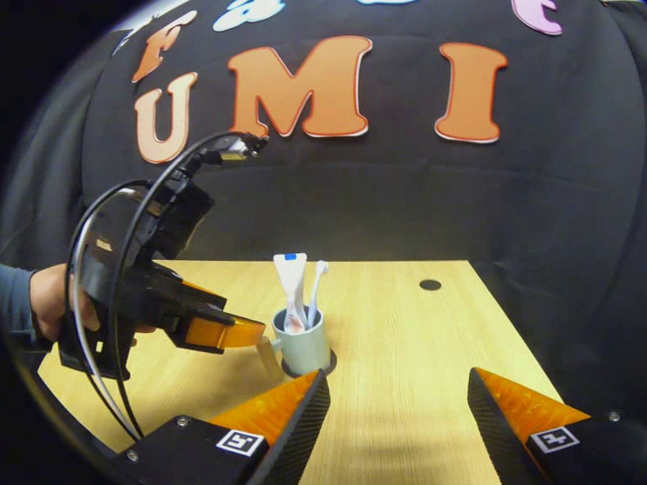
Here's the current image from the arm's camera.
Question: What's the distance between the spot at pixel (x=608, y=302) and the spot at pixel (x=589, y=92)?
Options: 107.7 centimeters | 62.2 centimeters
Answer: 62.2 centimeters

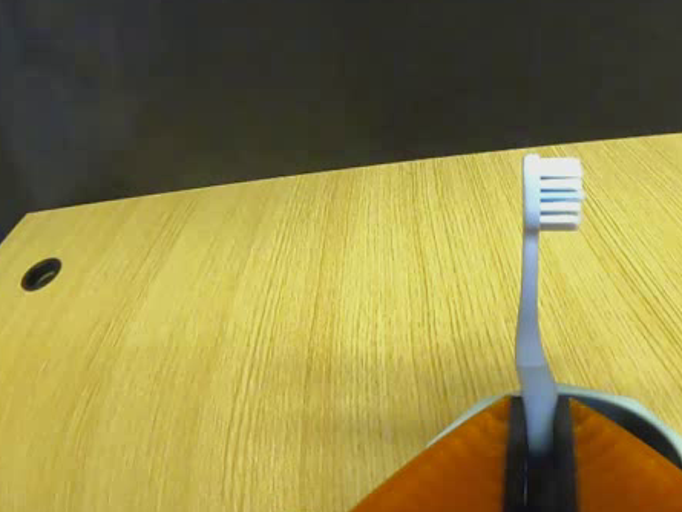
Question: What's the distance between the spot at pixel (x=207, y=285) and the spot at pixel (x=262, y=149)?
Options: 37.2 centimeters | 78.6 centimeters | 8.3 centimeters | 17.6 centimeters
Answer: 17.6 centimeters

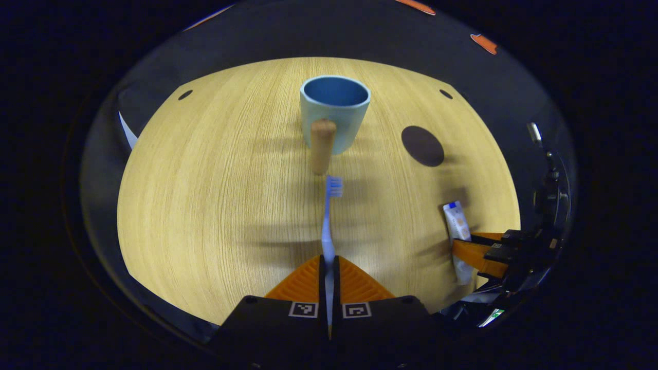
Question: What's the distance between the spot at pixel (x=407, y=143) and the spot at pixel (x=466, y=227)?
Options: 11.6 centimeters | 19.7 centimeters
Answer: 19.7 centimeters

